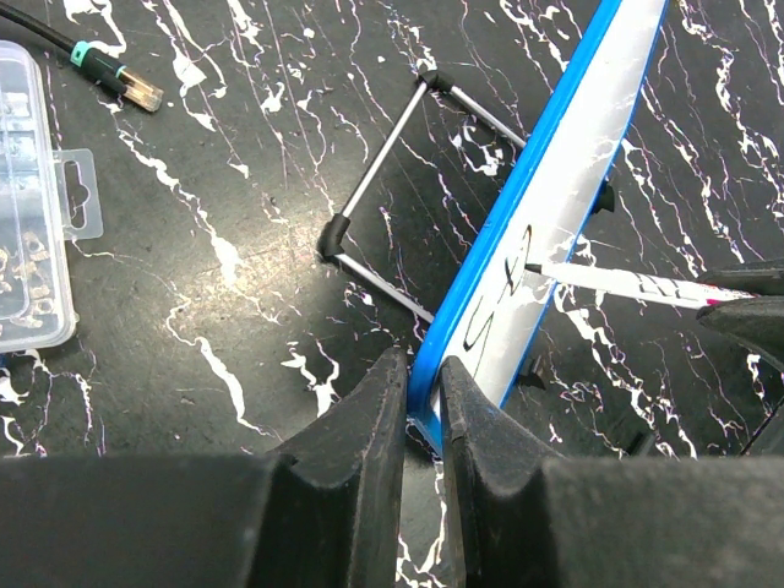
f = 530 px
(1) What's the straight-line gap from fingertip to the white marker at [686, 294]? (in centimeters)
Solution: That's about 12.0 centimeters.
